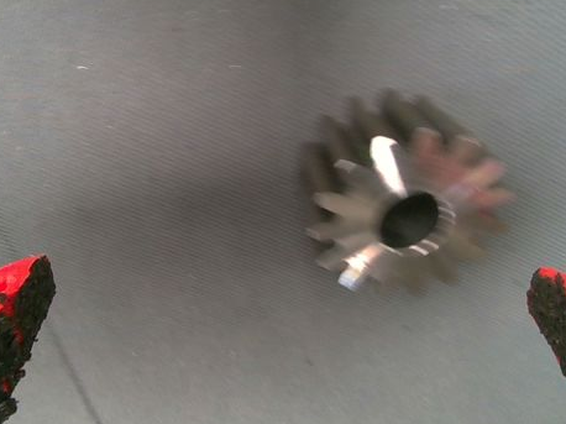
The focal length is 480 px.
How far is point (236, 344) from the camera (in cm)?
15.5
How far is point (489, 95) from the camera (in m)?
0.123
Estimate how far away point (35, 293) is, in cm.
8.7
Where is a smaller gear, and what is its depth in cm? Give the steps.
Pixel: (407, 194)
Opposite edges: (326, 142), (469, 259)
Span in the image = sqrt((469 - 326)**2 + (259 - 142)**2) = 185 px
Physical span ~ 4.4 cm
Depth = focal length * physical span / span in the image = 480 * 4.4 / 185 = 11.4 cm
